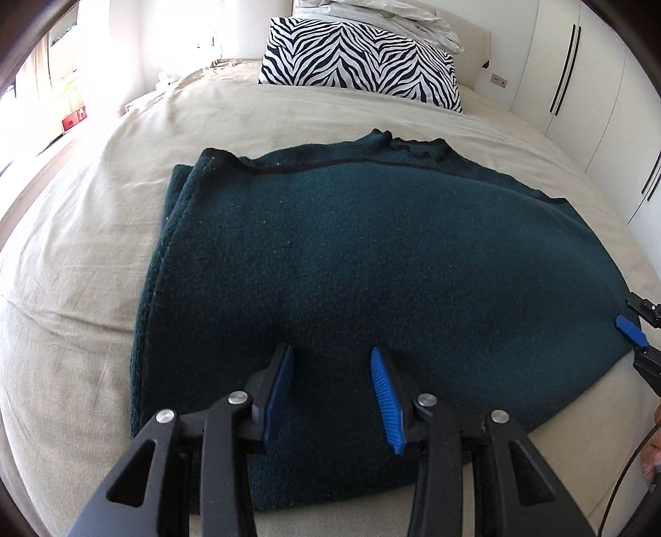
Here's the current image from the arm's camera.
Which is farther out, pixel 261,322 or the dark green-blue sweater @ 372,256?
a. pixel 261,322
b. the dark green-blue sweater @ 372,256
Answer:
b.
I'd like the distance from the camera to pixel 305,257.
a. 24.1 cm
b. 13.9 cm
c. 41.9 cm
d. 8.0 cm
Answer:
b.
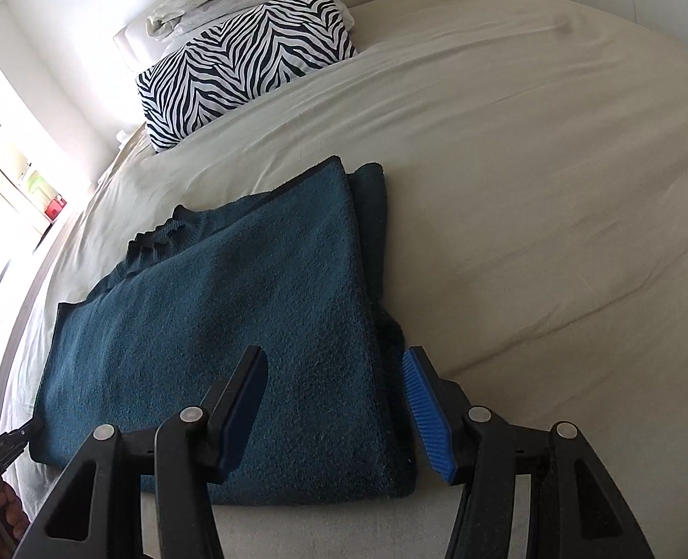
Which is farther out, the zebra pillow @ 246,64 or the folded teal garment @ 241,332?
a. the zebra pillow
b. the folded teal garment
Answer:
a.
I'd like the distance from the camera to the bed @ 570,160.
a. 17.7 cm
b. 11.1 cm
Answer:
a.
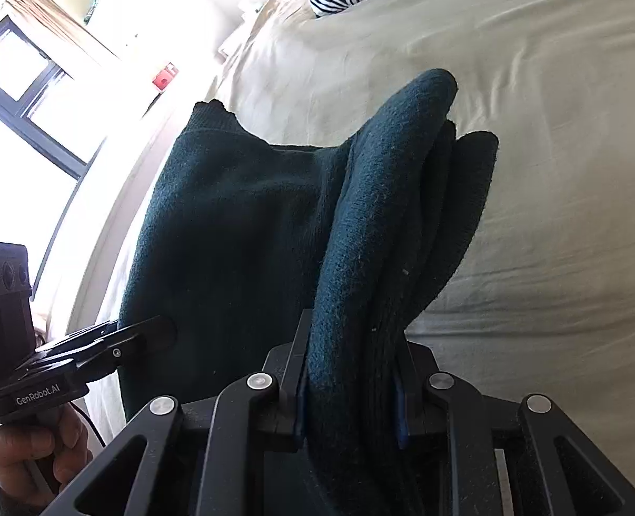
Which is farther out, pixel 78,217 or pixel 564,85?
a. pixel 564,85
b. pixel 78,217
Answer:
b.
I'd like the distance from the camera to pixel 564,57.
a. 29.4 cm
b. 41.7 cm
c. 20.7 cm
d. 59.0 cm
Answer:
c.
